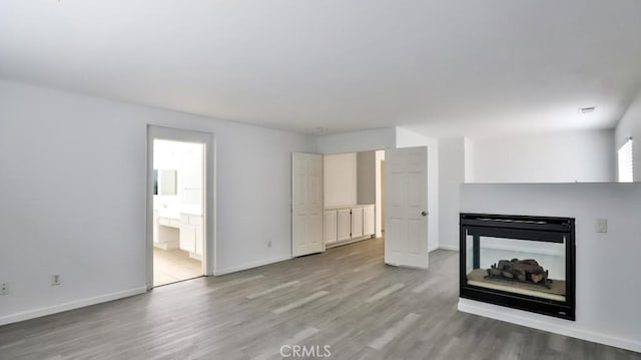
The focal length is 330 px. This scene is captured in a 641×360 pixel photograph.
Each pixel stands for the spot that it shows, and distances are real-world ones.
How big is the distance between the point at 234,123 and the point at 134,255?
2.44 m

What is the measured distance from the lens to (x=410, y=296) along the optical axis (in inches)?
164

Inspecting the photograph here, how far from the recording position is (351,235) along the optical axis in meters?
7.93

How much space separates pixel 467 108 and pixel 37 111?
16.6ft

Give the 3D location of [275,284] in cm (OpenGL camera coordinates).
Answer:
(-62, -146, -468)

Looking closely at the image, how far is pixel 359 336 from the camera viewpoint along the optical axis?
306cm

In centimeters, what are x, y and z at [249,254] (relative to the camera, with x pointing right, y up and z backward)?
(-119, -125, -565)

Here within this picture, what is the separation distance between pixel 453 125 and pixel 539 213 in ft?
8.94

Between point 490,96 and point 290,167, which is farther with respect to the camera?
point 290,167

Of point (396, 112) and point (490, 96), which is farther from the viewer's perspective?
point (396, 112)

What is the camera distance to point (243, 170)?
5.62 m

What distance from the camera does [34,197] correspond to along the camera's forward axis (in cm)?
353

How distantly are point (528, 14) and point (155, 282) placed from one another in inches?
201

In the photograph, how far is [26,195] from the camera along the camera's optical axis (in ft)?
11.4

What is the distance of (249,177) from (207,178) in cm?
77

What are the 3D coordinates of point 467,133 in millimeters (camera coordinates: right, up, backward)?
(2873, 902, -6543)

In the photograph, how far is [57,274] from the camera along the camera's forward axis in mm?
3641

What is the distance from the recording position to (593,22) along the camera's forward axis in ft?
6.86

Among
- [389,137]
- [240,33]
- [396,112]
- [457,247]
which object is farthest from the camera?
[457,247]

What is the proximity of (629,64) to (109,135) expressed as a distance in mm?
5332

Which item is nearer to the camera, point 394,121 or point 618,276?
point 618,276

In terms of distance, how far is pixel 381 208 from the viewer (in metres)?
9.29

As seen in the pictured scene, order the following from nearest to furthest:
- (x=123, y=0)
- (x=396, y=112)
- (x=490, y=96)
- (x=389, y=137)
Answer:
1. (x=123, y=0)
2. (x=490, y=96)
3. (x=396, y=112)
4. (x=389, y=137)
